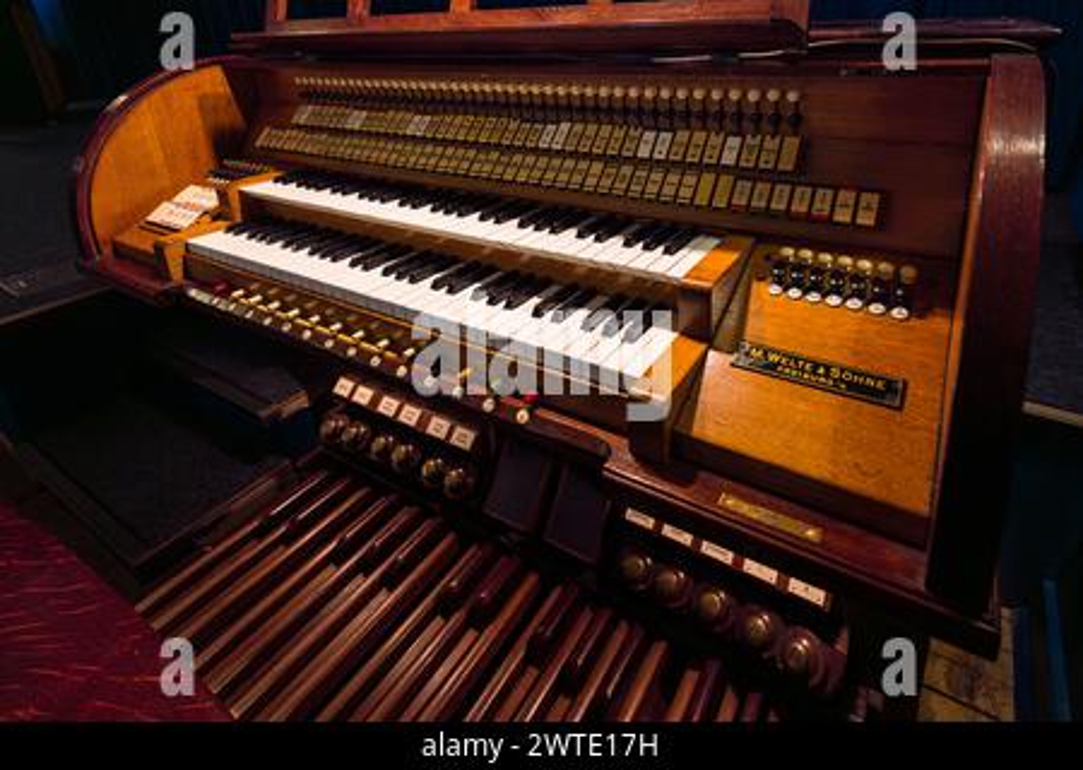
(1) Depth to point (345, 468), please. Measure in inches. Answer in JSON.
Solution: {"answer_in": 55.8}
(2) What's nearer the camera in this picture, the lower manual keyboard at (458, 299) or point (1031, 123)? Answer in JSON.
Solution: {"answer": "point (1031, 123)"}
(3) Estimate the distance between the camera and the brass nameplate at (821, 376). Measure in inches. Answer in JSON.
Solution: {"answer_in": 33.5}
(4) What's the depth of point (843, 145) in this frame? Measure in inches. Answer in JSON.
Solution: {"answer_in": 37.6}
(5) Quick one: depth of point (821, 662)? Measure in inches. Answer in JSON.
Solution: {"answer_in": 33.4}
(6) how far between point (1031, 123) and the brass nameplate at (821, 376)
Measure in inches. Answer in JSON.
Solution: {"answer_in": 12.3}
